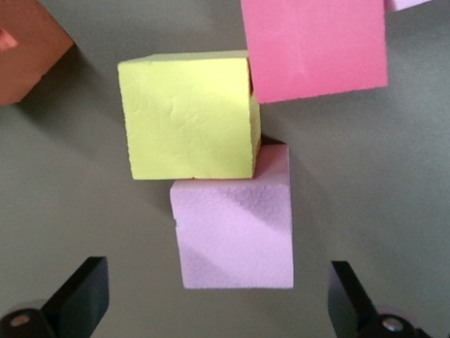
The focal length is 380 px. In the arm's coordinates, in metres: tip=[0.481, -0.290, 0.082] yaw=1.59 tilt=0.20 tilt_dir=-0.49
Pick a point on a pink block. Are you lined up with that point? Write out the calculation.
Pink block: pixel (235, 230)
Spot straight below the gripper: (227, 243)
Offset right in the picture ≈ 0.003 m
Offset up in the picture ≈ 0.008 m
Picture right, in the arm's axes = (cos(yaw), sin(yaw)) = (cos(1.59), sin(1.59)) = (-0.019, 1.000)
Picture up, in the arm's axes = (-sin(yaw), cos(yaw)) = (-1.000, -0.019)
Move = offset right × picture right + offset up × picture up = 0.003 × (-0.019, 1.000) + 0.008 × (-1.000, -0.019) = (-0.008, 0.003) m
Goal = tip + move = (0.481, -0.290) + (-0.008, 0.003) = (0.473, -0.287) m
Length of the move = √((-0.008)² + 0.003²) = 0.009 m
Lined up (within 0.02 m)? 0.009 < 0.02, so yes
